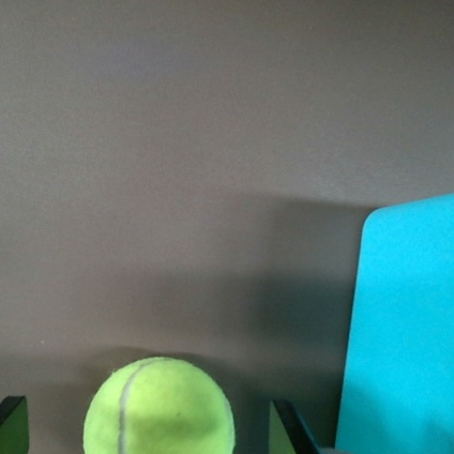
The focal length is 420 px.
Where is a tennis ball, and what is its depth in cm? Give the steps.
Pixel: (159, 433)
Opposite edges: (82, 435), (235, 435)
Size in pixels = 235 - 82 = 153 px
Physical size ≈ 6.6 cm
Depth = focal length * physical size / size in pixels = 420 * 6.6 / 153 = 18.1 cm
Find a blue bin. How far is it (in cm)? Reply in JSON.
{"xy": [434, 353], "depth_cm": 15.4}
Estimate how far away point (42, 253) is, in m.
0.204
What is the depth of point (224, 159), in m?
0.210
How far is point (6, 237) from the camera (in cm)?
20.2
